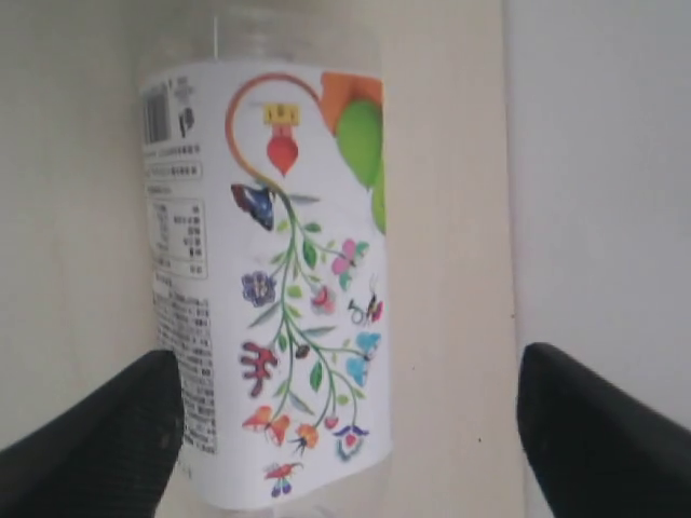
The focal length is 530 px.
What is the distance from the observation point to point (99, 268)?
0.166 metres

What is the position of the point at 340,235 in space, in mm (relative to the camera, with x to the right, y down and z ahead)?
(-1, -1, 142)

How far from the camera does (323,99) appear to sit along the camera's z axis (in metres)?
0.137

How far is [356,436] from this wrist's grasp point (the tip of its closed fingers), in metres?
0.035

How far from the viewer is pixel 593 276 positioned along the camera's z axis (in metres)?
0.236

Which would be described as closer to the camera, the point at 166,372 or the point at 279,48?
the point at 166,372

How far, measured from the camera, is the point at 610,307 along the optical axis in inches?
9.09

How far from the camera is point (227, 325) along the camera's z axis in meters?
0.129

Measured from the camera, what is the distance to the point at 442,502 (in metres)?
0.254

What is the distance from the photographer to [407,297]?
238 mm

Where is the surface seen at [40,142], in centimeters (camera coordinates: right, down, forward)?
(-8.8, -2.8, 15.6)

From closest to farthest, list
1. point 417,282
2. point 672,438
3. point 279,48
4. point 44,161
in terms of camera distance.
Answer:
point 672,438
point 279,48
point 44,161
point 417,282

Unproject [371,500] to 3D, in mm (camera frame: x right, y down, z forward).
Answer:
(12, 113, 230)

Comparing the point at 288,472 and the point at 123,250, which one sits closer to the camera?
the point at 288,472

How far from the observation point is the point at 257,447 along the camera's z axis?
13.2cm

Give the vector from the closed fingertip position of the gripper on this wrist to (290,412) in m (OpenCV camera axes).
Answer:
(-0.015, 0.011, 0.015)

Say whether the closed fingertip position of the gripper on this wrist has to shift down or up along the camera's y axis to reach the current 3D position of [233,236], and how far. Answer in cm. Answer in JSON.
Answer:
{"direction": "up", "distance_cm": 3.4}

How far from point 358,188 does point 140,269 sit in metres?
0.078

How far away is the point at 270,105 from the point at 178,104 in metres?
0.023

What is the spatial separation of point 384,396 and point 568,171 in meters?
0.145

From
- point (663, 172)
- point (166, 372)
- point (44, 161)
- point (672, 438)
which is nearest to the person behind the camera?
point (672, 438)

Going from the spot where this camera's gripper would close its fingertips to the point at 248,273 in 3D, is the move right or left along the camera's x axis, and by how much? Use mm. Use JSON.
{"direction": "left", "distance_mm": 25}

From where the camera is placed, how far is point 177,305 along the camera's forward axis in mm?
139

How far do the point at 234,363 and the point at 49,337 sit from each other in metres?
0.067

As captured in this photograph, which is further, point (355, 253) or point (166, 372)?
point (355, 253)

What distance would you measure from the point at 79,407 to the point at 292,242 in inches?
2.35

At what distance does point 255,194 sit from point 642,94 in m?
0.167
